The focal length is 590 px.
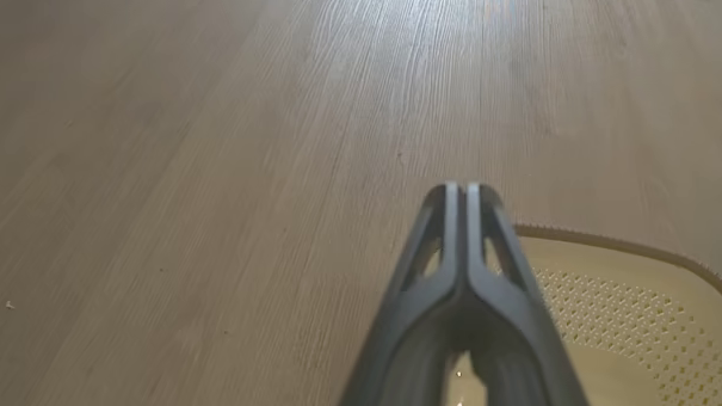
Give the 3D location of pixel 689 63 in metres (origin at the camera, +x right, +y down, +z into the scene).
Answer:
(0.601, -0.253, 0.971)

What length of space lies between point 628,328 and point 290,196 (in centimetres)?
39.1

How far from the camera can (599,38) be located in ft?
3.265

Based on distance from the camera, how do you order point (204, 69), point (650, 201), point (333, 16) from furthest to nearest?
point (333, 16) > point (204, 69) > point (650, 201)

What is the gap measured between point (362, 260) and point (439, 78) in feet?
1.163

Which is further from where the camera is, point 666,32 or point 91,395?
point 666,32

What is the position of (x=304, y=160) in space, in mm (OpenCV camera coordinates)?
(-66, -53, 738)

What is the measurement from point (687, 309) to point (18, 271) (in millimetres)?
622

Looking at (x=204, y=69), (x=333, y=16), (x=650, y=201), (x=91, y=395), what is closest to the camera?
(x=91, y=395)

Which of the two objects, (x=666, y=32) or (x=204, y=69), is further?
(x=666, y=32)

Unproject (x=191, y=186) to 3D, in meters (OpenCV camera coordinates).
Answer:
(-0.184, -0.020, 0.701)

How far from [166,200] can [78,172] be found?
105 millimetres

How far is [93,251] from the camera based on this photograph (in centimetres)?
63.8

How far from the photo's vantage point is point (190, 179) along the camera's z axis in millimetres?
708

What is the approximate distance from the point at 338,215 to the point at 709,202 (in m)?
0.504

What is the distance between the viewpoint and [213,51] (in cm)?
86.8

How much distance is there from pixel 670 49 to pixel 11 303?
1036 millimetres

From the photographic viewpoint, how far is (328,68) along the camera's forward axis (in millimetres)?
863

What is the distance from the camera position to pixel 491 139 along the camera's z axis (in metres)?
0.785

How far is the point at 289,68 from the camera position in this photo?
856mm

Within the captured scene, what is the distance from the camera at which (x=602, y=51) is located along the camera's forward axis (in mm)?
962

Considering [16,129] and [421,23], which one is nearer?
[16,129]

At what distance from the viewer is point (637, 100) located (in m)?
0.879
